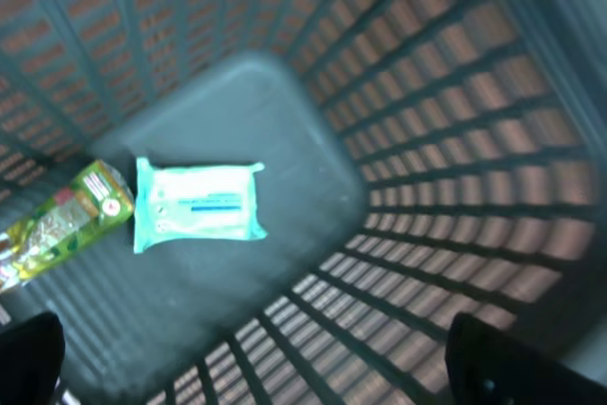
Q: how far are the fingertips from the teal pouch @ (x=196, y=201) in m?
0.272 metres
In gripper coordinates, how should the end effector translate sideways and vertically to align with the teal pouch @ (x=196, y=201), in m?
left 0.053 metres, down 0.084 metres
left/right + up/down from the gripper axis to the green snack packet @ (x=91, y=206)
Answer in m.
left 0.133 metres, down 0.064 metres
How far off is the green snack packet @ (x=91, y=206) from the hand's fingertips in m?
0.251 metres
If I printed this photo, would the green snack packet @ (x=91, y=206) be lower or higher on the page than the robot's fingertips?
higher
